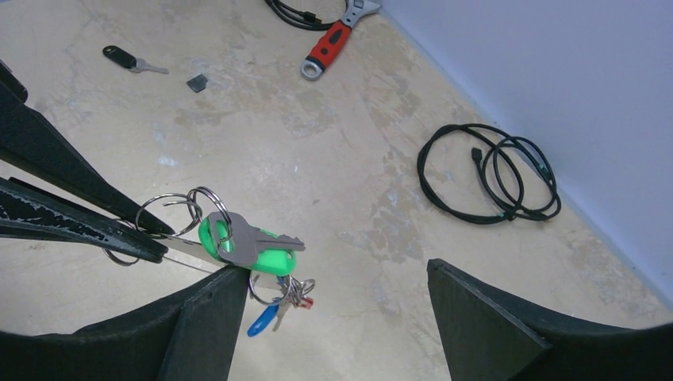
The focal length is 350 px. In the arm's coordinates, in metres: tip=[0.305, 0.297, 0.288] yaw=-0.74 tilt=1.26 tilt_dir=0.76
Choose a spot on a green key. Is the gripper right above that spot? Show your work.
Green key: pixel (256, 248)
Going straight down, the gripper lands at: (284, 317)
Gap right in the picture ≈ -0.034 m
Gap up in the picture ≈ 0.000 m
Picture right, in the arm's axes = (cos(yaw), sin(yaw)) = (cos(-0.74), sin(-0.74)) = (0.738, -0.674)
Picture up, in the arm's axes = (-sin(yaw), cos(yaw)) = (0.674, 0.738)
Move = gap right × picture right + gap up × picture up = -0.034 × (0.738, -0.674) + 0.000 × (0.674, 0.738) = (-0.025, 0.023) m
New position = tip + move = (0.305, 0.297) + (-0.025, 0.023) = (0.280, 0.320) m
Distance to move = √((-0.025)² + 0.023²) = 0.034 m
Lined up (within 0.02 m)? 0.034 ≥ 0.02, so no
